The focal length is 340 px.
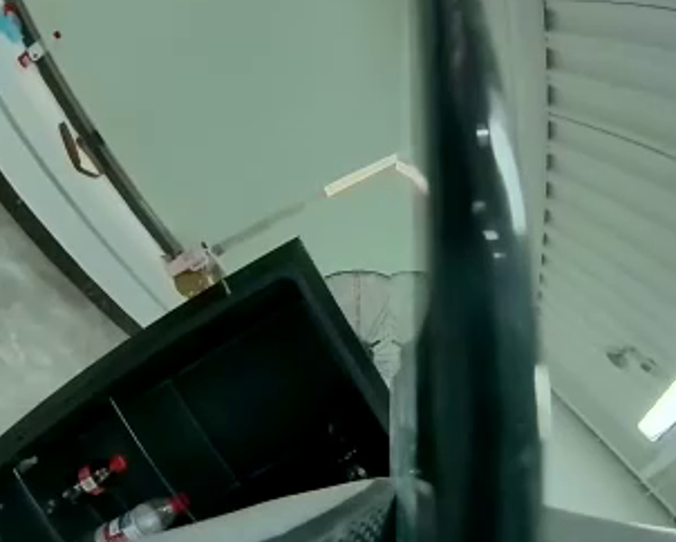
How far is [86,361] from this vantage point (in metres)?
1.309

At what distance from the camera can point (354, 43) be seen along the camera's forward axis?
164.5 cm

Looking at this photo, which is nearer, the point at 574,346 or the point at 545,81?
the point at 545,81

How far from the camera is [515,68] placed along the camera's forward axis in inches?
67.54

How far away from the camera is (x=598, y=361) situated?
2370 mm

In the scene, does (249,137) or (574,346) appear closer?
(249,137)

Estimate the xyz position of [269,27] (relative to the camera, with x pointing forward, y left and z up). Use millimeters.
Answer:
(1487, 350, 1164)

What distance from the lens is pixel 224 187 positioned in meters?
1.814

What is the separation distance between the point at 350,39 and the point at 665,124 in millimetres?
1642

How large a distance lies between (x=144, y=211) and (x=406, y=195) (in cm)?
155.5

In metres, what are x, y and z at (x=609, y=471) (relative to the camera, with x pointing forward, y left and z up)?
(2.142, -2.467, -1.796)

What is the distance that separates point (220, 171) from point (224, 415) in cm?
143.5

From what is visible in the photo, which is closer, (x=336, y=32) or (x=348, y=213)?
(x=336, y=32)

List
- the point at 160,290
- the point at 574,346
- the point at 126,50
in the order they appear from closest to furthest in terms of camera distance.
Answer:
the point at 126,50
the point at 160,290
the point at 574,346

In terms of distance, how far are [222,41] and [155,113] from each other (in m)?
0.450

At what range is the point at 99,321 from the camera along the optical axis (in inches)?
61.38

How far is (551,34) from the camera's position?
1568 millimetres

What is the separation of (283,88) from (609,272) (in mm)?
2375

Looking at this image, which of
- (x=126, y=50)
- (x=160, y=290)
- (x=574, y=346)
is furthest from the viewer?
(x=574, y=346)

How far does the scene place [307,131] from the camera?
1.809m

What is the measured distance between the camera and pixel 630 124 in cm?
137.0

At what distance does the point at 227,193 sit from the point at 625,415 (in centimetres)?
357.9

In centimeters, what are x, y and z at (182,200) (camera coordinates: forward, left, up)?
(176.6, 82.6, 38.4)
